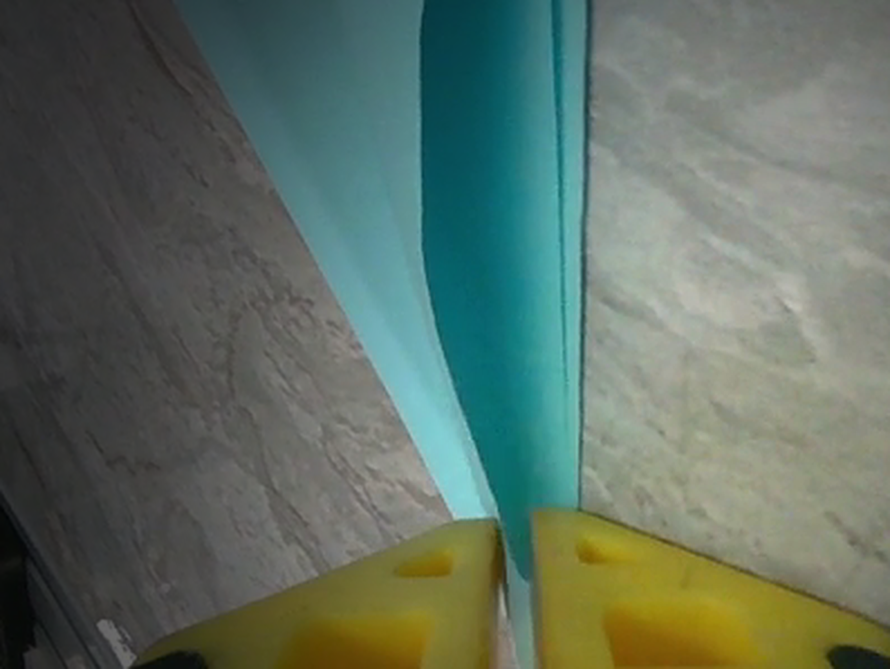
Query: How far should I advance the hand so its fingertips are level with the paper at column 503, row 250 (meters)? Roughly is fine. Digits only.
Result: 0.01
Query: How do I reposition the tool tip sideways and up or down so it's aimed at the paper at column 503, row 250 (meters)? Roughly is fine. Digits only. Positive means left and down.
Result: 0.00, -0.03
